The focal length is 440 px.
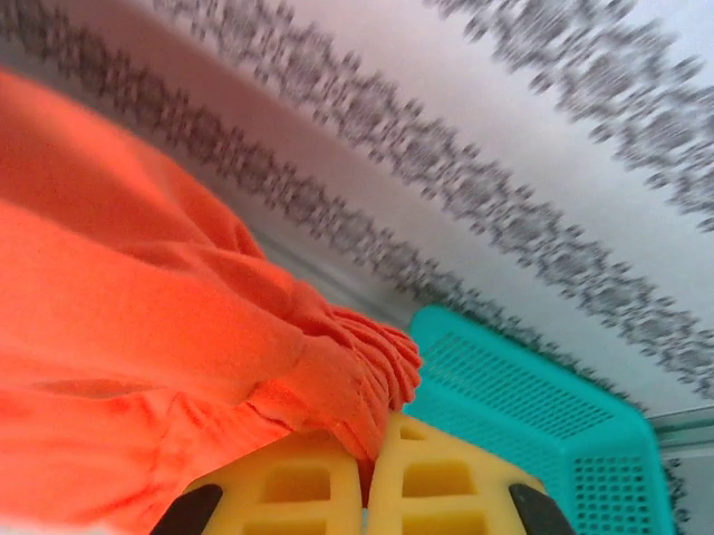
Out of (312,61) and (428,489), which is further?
(312,61)

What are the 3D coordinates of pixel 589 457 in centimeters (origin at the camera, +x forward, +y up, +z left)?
(54.7, -23.4, -29.3)

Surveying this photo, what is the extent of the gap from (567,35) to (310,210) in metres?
0.279

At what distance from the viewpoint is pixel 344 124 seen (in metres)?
0.379

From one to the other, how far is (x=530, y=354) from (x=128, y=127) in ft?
1.625

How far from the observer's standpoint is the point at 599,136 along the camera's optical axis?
1.039ft

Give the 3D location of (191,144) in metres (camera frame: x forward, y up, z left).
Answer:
(0.455, 0.133, 0.173)

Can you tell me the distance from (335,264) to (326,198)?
0.099m

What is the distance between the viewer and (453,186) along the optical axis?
0.391 m

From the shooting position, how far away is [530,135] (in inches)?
13.12

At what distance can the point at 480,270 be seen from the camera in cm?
45.6

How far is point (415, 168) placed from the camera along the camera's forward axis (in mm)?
389

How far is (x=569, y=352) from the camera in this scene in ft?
1.663

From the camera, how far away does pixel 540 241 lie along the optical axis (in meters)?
0.403

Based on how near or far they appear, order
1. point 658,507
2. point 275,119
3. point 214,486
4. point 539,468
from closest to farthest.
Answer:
point 214,486 → point 275,119 → point 658,507 → point 539,468

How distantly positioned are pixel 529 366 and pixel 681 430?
0.219 m

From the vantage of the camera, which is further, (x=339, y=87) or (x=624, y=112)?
(x=339, y=87)
